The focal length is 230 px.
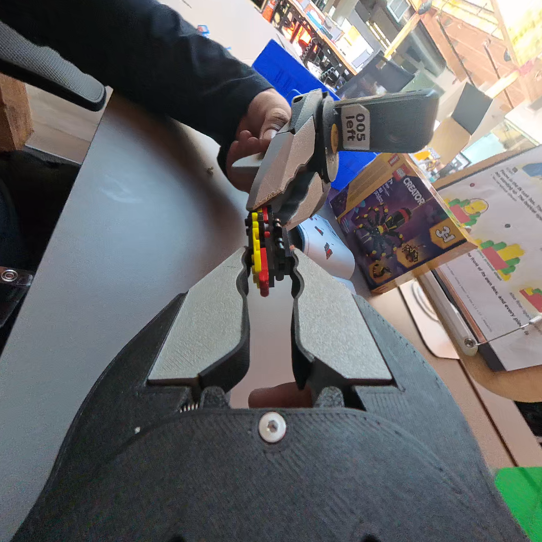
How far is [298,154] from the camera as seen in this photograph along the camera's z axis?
0.166 metres

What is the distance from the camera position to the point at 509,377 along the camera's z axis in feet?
0.932

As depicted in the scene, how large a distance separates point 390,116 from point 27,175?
42.4 cm

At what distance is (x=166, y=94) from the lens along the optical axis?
24.4cm

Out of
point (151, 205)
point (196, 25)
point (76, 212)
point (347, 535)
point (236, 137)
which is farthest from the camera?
point (196, 25)

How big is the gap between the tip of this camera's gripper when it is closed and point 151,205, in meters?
0.137

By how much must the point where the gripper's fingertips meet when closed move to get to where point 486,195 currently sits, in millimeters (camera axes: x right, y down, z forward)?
(343, -106, 209)

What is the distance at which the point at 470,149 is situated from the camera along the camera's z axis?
414.1 cm

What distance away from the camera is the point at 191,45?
8.78 inches

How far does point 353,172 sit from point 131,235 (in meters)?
0.443

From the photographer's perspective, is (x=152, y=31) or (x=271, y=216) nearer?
(x=271, y=216)

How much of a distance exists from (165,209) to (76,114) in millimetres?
1451

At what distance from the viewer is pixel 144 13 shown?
8.32 inches

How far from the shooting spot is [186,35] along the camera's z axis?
0.729 feet

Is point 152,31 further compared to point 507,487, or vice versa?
point 507,487

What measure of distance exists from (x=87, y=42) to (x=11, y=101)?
3.059ft

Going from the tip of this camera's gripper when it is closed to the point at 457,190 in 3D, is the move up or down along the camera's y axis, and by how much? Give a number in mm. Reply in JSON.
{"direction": "up", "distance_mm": 121}

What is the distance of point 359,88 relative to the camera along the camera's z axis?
1412 mm

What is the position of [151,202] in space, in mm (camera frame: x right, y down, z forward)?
(-113, -65, 215)

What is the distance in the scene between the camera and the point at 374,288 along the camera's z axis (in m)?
0.362

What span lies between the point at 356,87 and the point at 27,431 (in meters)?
1.932

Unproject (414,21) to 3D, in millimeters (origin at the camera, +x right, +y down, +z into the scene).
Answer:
(3023, -5265, 4790)

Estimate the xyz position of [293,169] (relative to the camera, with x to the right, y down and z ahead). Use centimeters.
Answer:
(1.6, -7.2, 16.2)

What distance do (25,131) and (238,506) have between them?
4.624 ft

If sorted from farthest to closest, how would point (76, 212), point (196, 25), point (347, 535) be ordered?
point (196, 25) → point (76, 212) → point (347, 535)

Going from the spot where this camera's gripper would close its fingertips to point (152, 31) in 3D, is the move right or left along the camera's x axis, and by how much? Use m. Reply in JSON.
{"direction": "left", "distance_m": 0.112}
